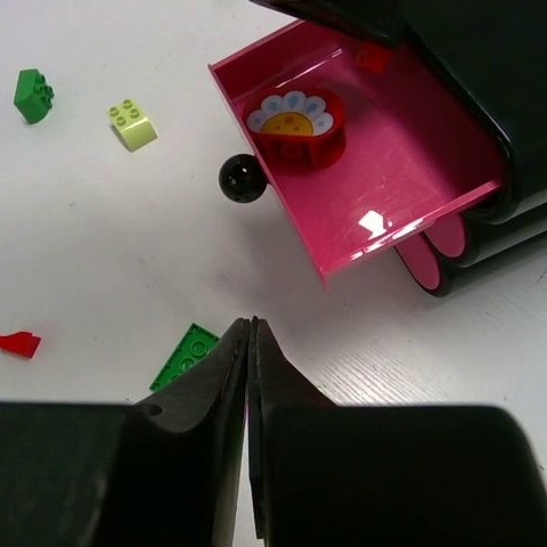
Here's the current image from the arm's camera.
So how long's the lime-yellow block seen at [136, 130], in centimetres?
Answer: 5.0 centimetres
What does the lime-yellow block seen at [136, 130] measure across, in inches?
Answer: 1.2 inches
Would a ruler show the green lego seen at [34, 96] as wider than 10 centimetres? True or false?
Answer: false
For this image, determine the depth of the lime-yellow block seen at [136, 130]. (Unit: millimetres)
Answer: 455 millimetres
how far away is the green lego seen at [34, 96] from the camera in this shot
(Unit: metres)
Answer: 0.471 metres
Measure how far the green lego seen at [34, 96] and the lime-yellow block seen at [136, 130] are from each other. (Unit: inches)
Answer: 4.8 inches
